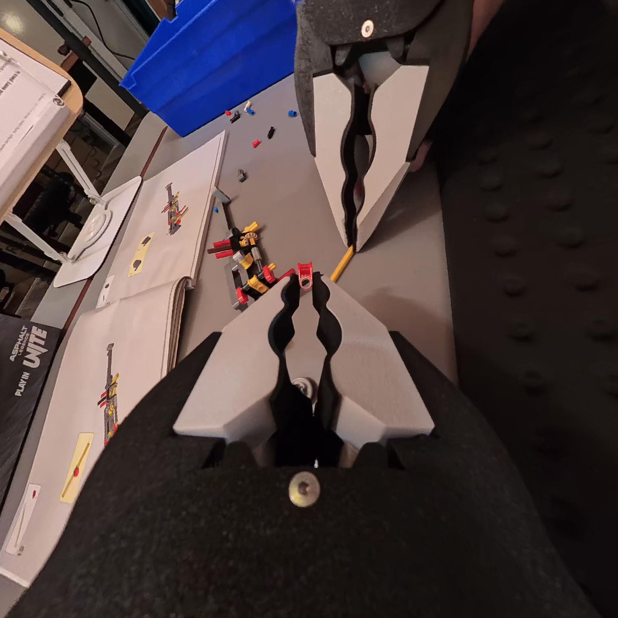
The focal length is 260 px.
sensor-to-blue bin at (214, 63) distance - 36.3 cm
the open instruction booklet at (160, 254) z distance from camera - 33.0 cm
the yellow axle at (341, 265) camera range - 19.1 cm
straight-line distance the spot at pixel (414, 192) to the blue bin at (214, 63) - 37.3 cm
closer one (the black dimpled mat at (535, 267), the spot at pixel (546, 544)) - the spot at pixel (546, 544)
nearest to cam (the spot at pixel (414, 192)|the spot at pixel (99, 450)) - the spot at pixel (414, 192)
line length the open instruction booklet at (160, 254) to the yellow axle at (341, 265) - 25.7 cm
